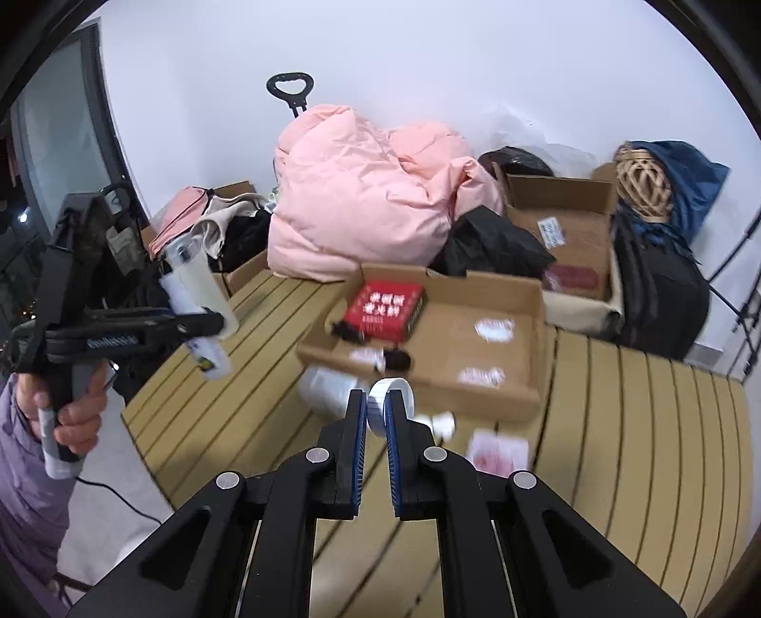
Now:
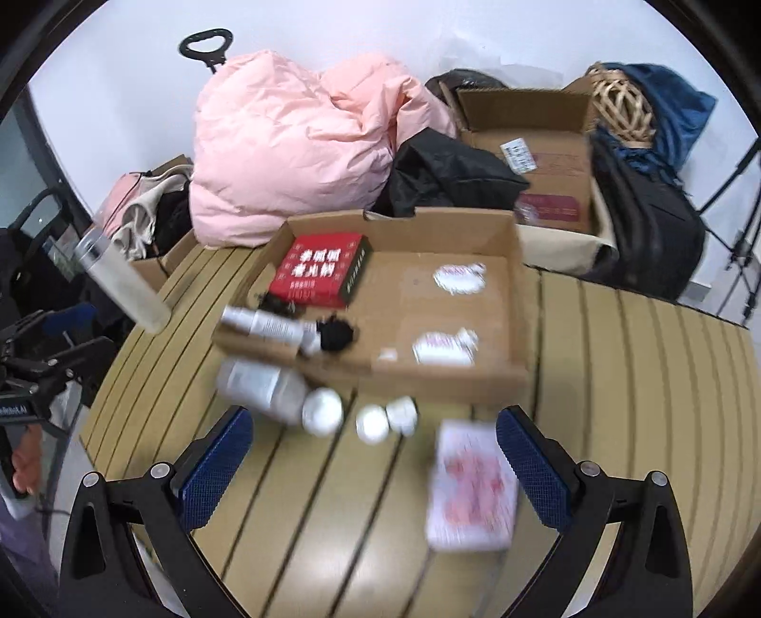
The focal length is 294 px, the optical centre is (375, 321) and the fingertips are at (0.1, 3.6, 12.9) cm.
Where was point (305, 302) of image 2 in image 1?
[372, 333]
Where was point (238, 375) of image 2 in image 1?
[321, 378]
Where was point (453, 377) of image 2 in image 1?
[484, 394]
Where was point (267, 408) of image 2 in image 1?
[344, 406]
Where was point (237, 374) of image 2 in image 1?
[320, 378]
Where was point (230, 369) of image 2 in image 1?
[313, 373]
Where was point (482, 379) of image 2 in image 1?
[505, 398]
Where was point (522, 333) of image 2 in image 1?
[538, 370]
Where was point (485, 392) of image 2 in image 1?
[507, 411]
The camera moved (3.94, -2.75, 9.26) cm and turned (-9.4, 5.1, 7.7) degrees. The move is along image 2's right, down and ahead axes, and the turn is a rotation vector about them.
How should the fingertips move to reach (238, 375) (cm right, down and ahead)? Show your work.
In image 1: (321, 378)
Lens distortion: too large to triangulate
Depth ≈ 24.9 cm
Right of the camera ≈ -12.7 cm
Down from the camera ≈ 5.0 cm
Offset = (right, down, depth) - fingertips = (-12.7, 5.0, 24.9) - (0.1, 3.6, 12.9) = (-12.8, 1.4, 12.0) cm
Between the fingers? no
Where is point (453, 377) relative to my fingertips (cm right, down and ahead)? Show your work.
In image 1: (484, 394)
Lens distortion: too large to triangulate
Depth ≈ 20.8 cm
Right of the camera ≈ 5.8 cm
Down from the camera ≈ 4.1 cm
Offset = (right, down, depth) - fingertips = (5.8, 4.1, 20.8) - (0.1, 3.6, 12.9) = (5.7, 0.5, 7.9) cm
Between the fingers? no
